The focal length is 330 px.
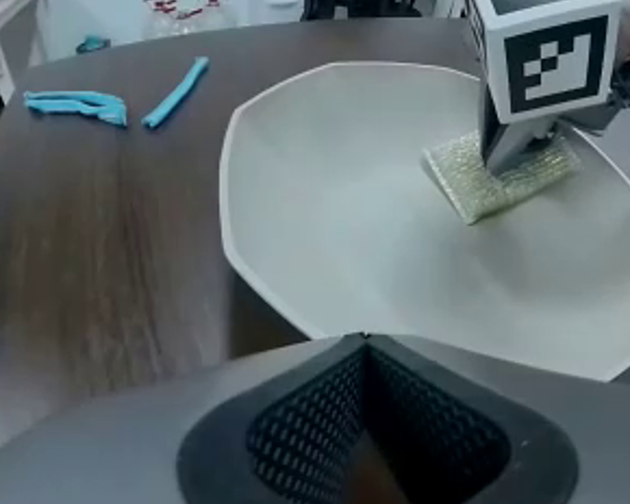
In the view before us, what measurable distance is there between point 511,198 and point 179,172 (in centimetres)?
31.1

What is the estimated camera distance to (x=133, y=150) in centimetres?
32.4

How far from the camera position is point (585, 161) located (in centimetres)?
21.7

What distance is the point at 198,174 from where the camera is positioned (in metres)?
0.307

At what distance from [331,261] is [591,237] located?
209mm

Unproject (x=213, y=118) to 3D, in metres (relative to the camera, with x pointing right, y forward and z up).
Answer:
(-0.124, 0.367, 0.155)

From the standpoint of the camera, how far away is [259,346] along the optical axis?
215 millimetres

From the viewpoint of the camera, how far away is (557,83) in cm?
12.1

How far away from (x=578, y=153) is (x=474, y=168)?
0.096 meters

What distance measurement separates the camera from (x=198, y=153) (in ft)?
1.069

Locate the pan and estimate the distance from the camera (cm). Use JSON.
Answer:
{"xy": [337, 218], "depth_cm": 26.9}

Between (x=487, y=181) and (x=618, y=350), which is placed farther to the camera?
(x=487, y=181)

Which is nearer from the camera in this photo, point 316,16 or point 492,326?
point 492,326

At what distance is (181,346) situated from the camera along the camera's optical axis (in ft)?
0.698

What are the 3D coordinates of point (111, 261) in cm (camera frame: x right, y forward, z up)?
(-15.9, 24.6, -1.3)

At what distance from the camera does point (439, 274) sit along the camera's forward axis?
24.2 centimetres

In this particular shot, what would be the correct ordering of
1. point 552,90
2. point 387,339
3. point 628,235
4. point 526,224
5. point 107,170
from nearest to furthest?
point 387,339 → point 552,90 → point 628,235 → point 526,224 → point 107,170

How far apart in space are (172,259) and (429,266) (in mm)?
196
